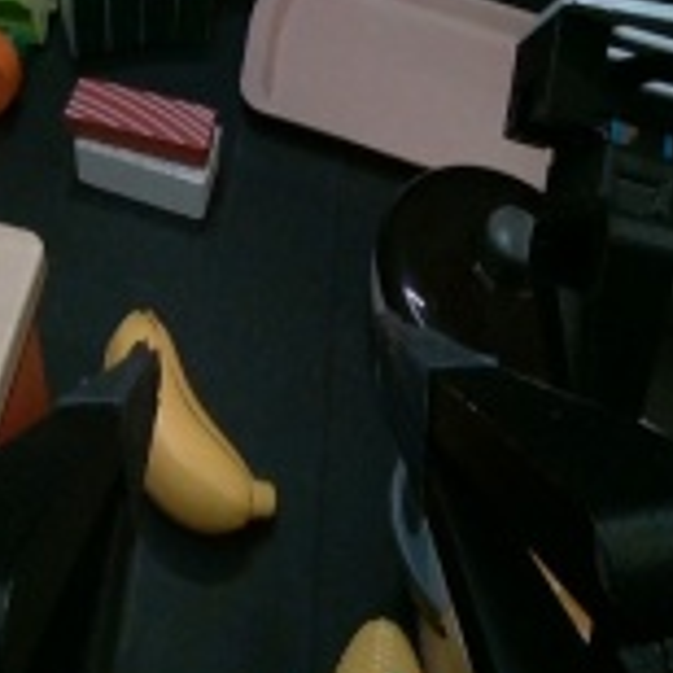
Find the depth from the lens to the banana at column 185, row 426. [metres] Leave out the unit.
0.272
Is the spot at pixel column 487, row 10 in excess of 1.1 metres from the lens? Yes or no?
No
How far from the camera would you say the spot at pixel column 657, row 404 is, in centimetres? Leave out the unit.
37.7
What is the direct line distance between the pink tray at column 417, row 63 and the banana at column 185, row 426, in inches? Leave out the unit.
11.3
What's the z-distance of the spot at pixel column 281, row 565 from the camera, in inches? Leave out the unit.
11.4
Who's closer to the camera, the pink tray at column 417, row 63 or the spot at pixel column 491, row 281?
spot at pixel column 491, row 281
